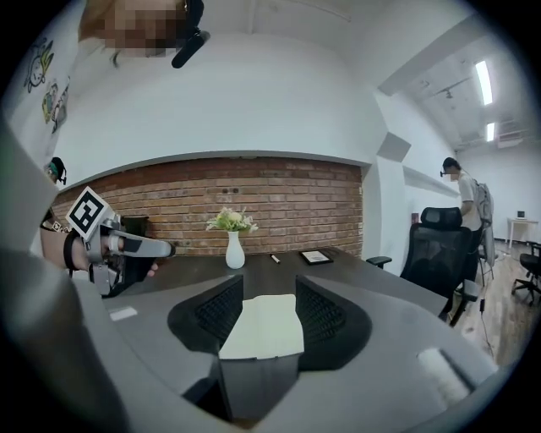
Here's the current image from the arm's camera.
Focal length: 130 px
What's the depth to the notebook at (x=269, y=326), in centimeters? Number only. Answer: 27.9
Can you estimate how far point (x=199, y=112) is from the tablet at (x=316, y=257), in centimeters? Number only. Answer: 121.7
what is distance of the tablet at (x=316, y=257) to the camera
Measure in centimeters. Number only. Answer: 73.7
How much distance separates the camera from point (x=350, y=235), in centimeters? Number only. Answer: 97.6
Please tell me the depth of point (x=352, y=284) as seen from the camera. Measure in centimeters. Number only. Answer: 43.3
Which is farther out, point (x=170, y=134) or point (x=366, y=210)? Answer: point (x=366, y=210)
